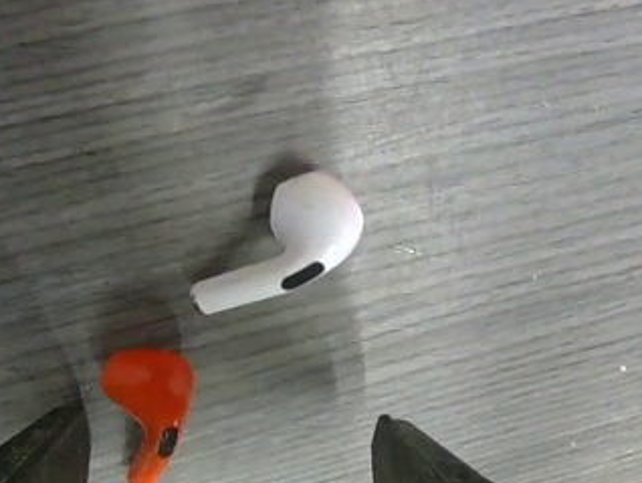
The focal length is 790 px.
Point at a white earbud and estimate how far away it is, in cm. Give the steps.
Position in the image: (315, 217)
Edge pixels: (241, 306), (344, 184)
Apparent size = √((344 - 241)² + (306 - 184)²) = 160 px
Physical size ≈ 2.7 cm
Distance from the camera = focal length · physical size / apparent size = 790 · 2.7 / 160 = 13.3 cm
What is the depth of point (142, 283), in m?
0.140
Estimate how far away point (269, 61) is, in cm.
12.8
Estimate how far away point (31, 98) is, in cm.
12.2
